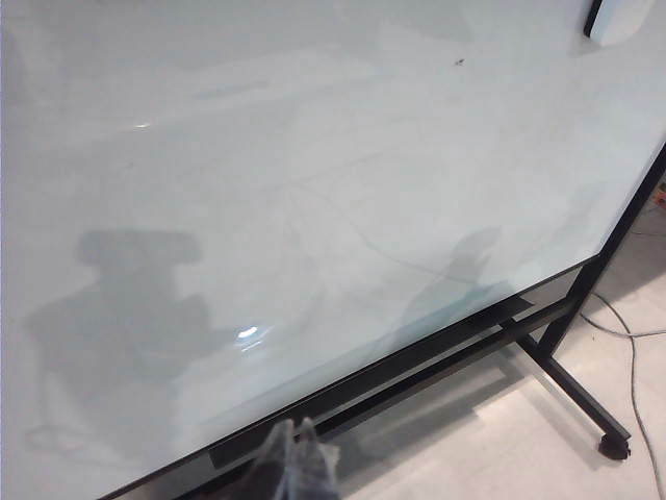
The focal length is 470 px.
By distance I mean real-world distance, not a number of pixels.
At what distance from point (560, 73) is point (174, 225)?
1.452 feet

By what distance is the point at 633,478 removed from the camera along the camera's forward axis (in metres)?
1.17

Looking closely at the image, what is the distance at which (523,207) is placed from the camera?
670mm

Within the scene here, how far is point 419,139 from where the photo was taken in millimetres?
473

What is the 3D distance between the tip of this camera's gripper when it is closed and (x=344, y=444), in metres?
1.17

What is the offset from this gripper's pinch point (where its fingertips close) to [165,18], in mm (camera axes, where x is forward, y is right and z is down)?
(197, -99, -181)

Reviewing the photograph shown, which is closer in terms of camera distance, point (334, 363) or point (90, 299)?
point (90, 299)

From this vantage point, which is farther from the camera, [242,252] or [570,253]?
[570,253]

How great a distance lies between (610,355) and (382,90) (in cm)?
135.4

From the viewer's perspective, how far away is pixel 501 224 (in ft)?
2.18

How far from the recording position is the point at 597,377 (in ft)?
4.49

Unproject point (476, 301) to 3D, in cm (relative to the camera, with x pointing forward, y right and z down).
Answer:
(77.1, 21.9, 8.2)

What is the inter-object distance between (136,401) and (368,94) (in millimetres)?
368

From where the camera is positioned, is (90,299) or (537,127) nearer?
(90,299)

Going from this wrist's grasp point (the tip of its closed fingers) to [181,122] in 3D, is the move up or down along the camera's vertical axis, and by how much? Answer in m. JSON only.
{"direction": "up", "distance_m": 0.129}

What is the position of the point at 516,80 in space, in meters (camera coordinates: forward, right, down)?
(0.498, 0.183, -0.179)

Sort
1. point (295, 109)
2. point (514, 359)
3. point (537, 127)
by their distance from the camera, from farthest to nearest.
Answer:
1. point (514, 359)
2. point (537, 127)
3. point (295, 109)

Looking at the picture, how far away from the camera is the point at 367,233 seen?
1.694ft

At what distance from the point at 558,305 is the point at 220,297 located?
0.84 metres

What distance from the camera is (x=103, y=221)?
1.138 ft

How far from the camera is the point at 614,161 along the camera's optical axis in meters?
0.74

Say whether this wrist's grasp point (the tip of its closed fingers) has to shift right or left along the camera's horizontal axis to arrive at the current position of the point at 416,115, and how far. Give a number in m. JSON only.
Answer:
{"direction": "right", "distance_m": 0.081}

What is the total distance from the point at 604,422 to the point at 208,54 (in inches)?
50.52

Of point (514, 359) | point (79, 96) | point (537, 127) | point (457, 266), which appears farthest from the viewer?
point (514, 359)

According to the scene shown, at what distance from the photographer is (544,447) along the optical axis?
1206 millimetres

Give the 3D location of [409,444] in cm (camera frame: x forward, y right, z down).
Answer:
(118.6, 16.9, 48.3)

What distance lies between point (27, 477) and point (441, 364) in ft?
1.96
